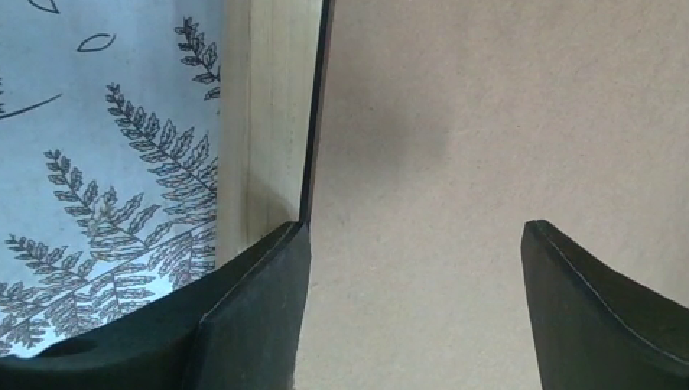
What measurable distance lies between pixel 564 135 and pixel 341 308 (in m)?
0.092

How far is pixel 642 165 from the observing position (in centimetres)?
23.6

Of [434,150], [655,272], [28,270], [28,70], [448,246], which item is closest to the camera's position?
[28,70]

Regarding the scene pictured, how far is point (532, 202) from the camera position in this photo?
0.212 meters

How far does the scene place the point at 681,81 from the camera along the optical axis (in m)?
0.218

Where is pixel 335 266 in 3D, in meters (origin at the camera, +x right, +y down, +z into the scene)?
(-0.002, 0.020, 0.181)

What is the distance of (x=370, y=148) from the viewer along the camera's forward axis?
0.162 meters

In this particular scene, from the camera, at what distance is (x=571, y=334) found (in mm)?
98

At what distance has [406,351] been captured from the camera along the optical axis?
0.224 meters

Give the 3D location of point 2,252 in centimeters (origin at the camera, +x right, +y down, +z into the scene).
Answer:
(-7.0, 1.1, 13.9)

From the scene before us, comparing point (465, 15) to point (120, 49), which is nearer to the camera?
point (120, 49)

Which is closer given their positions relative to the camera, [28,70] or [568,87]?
[28,70]

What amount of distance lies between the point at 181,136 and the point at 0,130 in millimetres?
34

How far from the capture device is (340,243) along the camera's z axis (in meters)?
0.177

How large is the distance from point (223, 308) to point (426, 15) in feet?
0.292

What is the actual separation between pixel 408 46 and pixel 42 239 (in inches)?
3.60

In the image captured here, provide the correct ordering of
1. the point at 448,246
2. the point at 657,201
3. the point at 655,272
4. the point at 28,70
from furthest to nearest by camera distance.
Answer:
the point at 655,272, the point at 657,201, the point at 448,246, the point at 28,70

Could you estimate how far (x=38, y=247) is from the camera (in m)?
0.142

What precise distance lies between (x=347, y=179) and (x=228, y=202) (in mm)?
31

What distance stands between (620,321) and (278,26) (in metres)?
0.088

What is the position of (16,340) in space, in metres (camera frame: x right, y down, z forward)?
(-0.073, 0.032, 0.153)

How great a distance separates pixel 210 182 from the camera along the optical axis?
15.4 cm

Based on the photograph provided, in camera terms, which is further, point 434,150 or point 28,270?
point 434,150
